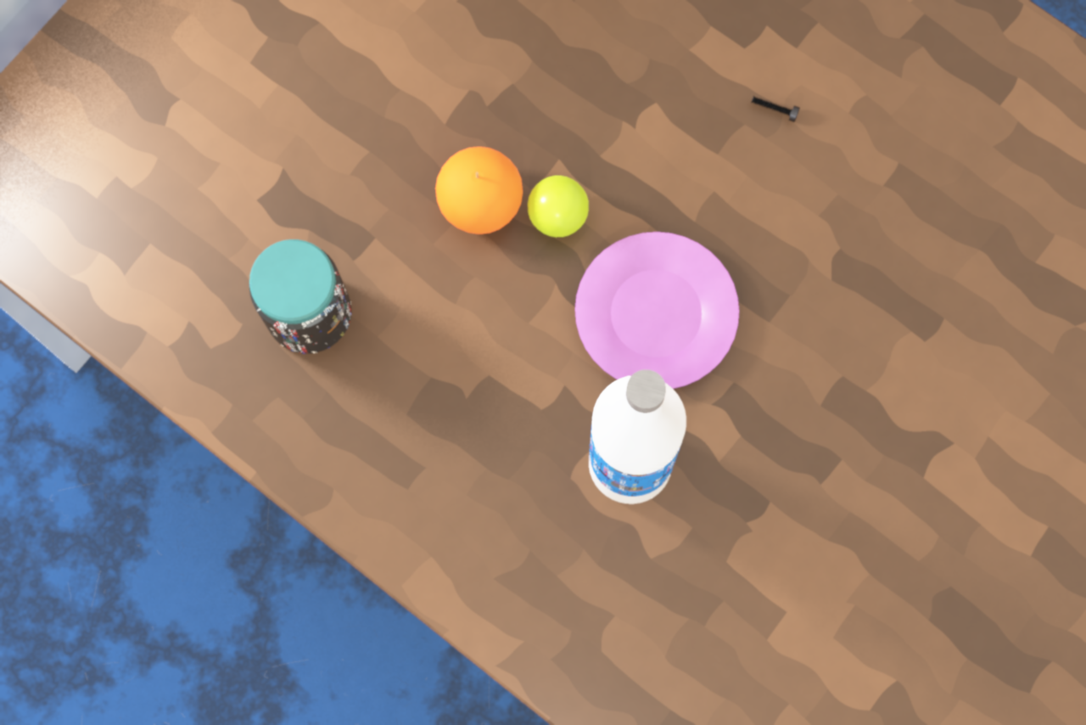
Need depth of the spot at (25, 659) from the camera. Round it. Don't use digits.
Answer: two hundred thirty-nine centimetres
Depth reading at the ball seen at (557, 206)? Round it. Don't use digits.
Answer: one hundred sixty-two centimetres
Give me the range from the camera to the jar seen at (300, 296). Round it. Don't use digits.
Answer: one hundred fifty-four centimetres
distance the spot at (661, 264) and the bottle seen at (635, 437)
Round it. Don't use digits.
Answer: thirty centimetres
quick q: the bottle seen at (635, 437) farther from cam than the bolt seen at (778, 108)?
Answer: no
